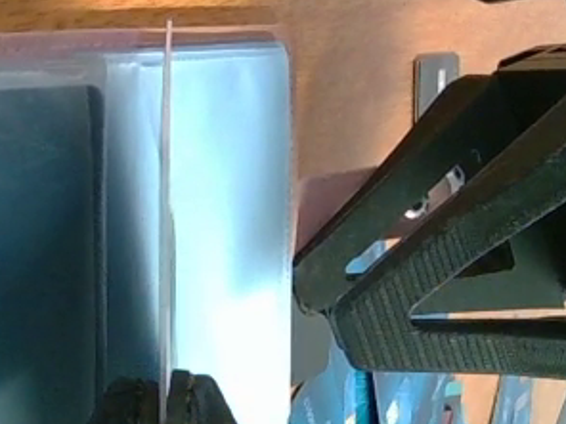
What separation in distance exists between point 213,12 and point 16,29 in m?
0.058

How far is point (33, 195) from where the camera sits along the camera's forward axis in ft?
0.338

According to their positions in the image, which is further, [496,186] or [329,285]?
[329,285]

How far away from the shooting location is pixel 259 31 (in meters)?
0.179

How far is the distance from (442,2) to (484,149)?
0.389ft

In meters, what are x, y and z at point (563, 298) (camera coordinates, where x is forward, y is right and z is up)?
(0.220, 0.074, -0.023)

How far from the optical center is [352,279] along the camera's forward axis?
0.664 feet

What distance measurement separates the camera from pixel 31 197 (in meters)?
0.103

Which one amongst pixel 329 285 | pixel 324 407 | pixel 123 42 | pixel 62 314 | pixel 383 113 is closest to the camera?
pixel 62 314

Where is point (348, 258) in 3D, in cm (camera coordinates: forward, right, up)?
(20.0, 1.6, -1.2)

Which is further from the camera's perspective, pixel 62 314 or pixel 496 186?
pixel 496 186

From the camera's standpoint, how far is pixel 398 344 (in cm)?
16.7

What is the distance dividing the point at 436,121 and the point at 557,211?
0.039 m

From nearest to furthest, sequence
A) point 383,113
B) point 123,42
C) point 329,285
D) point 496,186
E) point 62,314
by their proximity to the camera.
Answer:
point 62,314 → point 123,42 → point 496,186 → point 329,285 → point 383,113

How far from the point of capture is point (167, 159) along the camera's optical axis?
0.129 m

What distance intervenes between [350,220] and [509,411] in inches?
13.62

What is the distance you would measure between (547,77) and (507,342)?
6.6 centimetres

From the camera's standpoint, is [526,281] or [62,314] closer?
[62,314]

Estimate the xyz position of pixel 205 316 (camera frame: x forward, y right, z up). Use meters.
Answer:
(0.150, -0.016, -0.020)

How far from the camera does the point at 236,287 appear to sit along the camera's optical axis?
0.159m

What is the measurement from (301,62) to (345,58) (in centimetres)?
2.9

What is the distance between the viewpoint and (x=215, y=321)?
6.04 inches

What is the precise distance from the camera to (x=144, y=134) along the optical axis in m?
0.125
